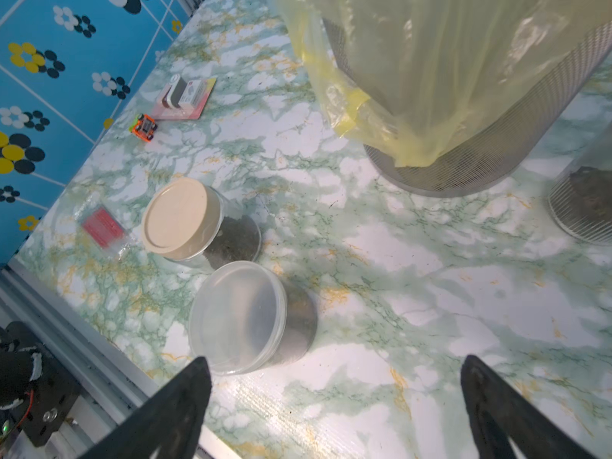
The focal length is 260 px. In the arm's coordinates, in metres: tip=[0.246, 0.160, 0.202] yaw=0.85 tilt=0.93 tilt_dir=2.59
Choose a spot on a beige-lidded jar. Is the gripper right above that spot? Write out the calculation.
Beige-lidded jar: at (180, 217)
Where the gripper would land: (371, 362)
Gap right in the picture: about -0.175 m
Gap up in the picture: about 0.122 m
Picture right, in the arm's axes = (cos(yaw), sin(yaw)) = (cos(0.85), sin(0.85)) = (0.660, 0.751)
Picture up, in the arm's axes = (-sin(yaw), cos(yaw)) = (-0.751, 0.660)
Move = gap right * picture right + gap up * picture up = -0.175 * (0.660, 0.751) + 0.122 * (-0.751, 0.660) = (-0.207, -0.051) m
Target = tip + move = (0.246, 0.160) + (-0.207, -0.051) = (0.039, 0.109) m
Distance to move = sqrt((-0.207)^2 + (-0.051)^2) = 0.213 m
Lined up (within 0.02 m)? 0.213 >= 0.02, so no
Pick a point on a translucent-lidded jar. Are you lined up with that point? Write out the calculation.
Translucent-lidded jar: at (241, 317)
Where the gripper would land: (371, 362)
Gap right in the picture: about -0.096 m
Gap up in the picture: about 0.031 m
Picture right, in the arm's axes = (cos(yaw), sin(yaw)) = (cos(0.85), sin(0.85)) = (0.660, 0.751)
Picture up, in the arm's axes = (-sin(yaw), cos(yaw)) = (-0.751, 0.660)
Move = gap right * picture right + gap up * picture up = -0.096 * (0.660, 0.751) + 0.031 * (-0.751, 0.660) = (-0.087, -0.052) m
Target = tip + move = (0.246, 0.160) + (-0.087, -0.052) = (0.159, 0.108) m
Distance to move = sqrt((-0.087)^2 + (-0.052)^2) = 0.101 m
Lined up (within 0.02 m)? 0.101 >= 0.02, so no
